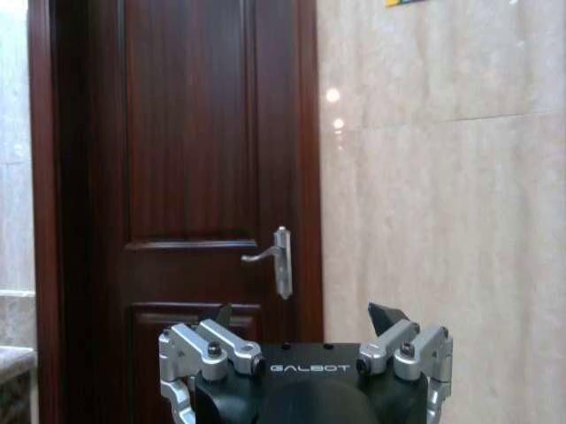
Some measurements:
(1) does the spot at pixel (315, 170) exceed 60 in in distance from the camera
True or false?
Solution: false
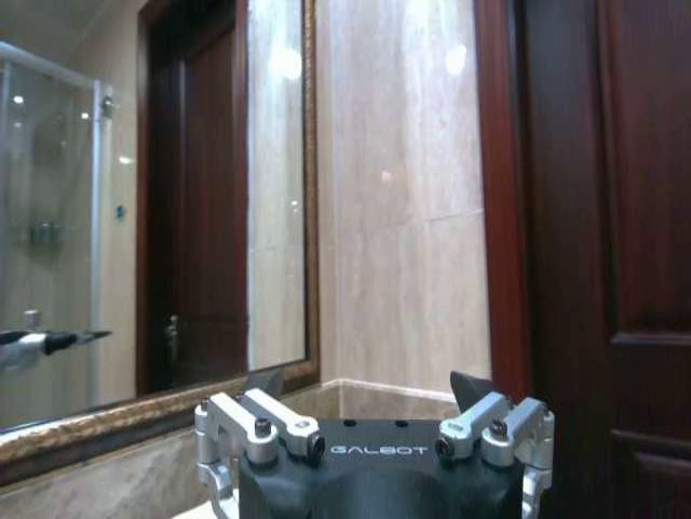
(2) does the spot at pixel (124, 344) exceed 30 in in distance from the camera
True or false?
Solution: true
